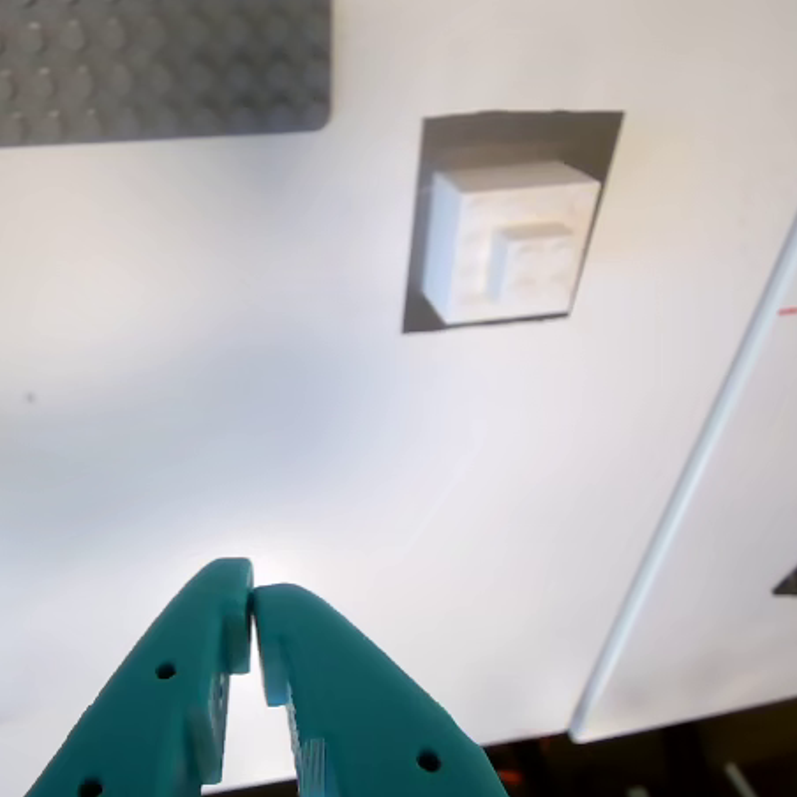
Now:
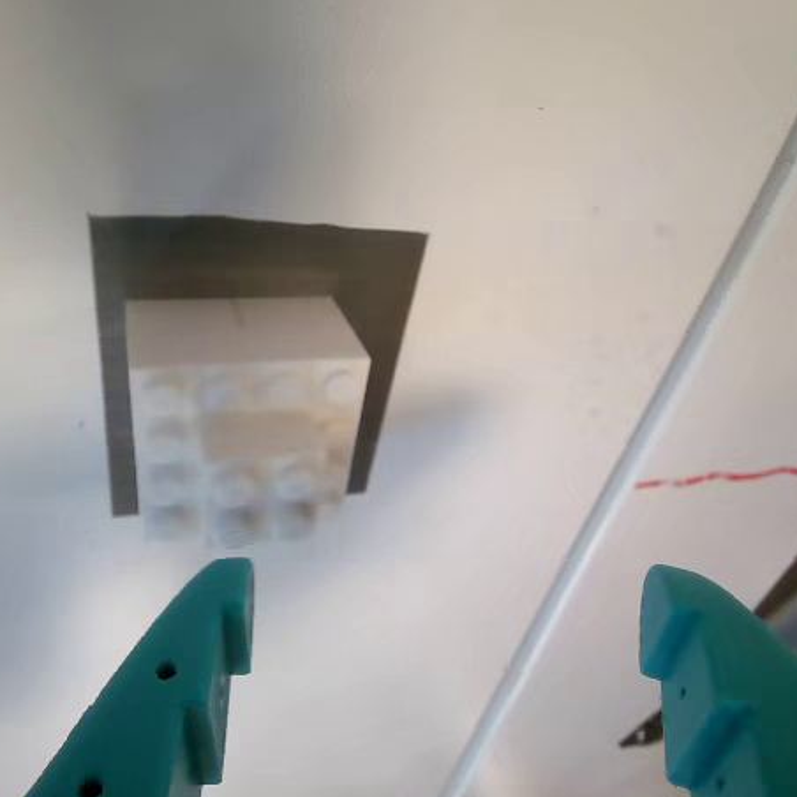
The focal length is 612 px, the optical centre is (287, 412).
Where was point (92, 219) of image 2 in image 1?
[425, 119]
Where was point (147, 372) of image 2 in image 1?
[473, 198]
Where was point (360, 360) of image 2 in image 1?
[597, 184]
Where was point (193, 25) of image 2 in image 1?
out of view
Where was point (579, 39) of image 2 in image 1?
out of view
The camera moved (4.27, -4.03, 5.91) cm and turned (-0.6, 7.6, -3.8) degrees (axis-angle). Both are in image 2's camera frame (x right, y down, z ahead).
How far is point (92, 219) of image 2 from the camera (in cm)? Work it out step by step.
Same point in image 1: (425, 119)
Lens distortion: small
Without the rotation = (425, 119) rotated by (0.6, -7.6, 3.8) degrees = (361, 125)
Disparity in x = 361 - 92 = 269 px
Pixels from centre = 361 - 287 = 74 px
Depth = (focal length * move right - pixels from centre * move ahead) / disparity = (612 * 4.27 - 74 * 5.91) / 269 = (2613.24 - 437.34) / 269 = 2175.9 / 269 = 8.1 cm
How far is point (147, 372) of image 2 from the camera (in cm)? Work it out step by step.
Same point in image 1: (473, 198)
Lens distortion: small
Without the rotation = (473, 198) rotated by (0.6, -7.6, 3.8) degrees = (401, 208)
Disparity in x = 401 - 147 = 254 px
Pixels from centre = 401 - 287 = 114 px
Depth = (focal length * move right - pixels from centre * move ahead) / disparity = (612 * 4.27 - 114 * 5.91) / 254 = (2613.24 - 673.74) / 254 = 1939.5 / 254 = 7.6 cm
